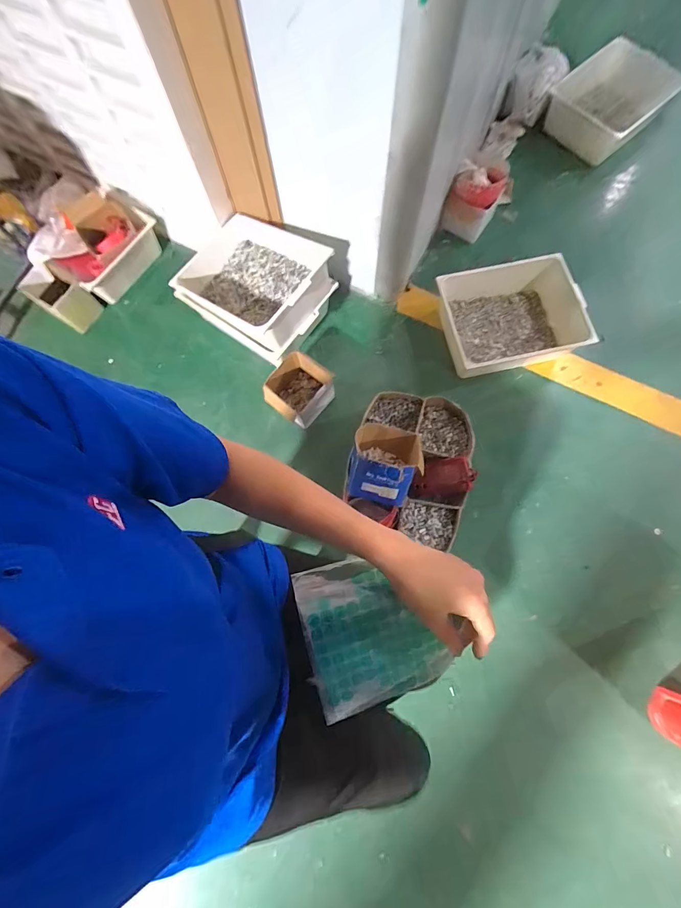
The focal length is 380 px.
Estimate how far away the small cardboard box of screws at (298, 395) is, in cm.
101.1
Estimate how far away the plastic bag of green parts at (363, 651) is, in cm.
37.2
